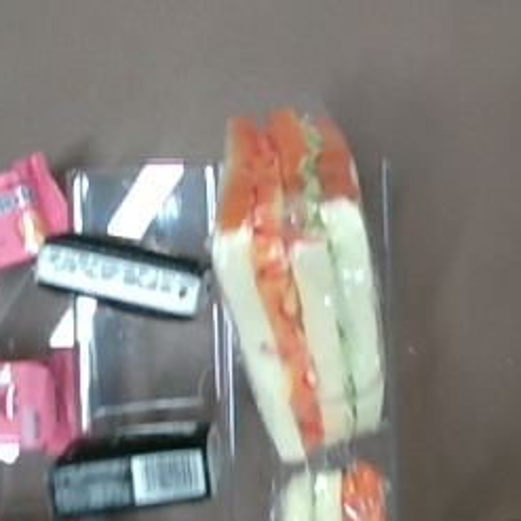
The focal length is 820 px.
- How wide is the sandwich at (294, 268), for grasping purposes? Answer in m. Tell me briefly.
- 0.052 meters, roughly.
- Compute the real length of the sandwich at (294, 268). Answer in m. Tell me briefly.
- I'd put the sandwich at (294, 268) at 0.140 meters.
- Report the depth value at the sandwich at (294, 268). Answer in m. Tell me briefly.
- I'd say 0.271 meters.
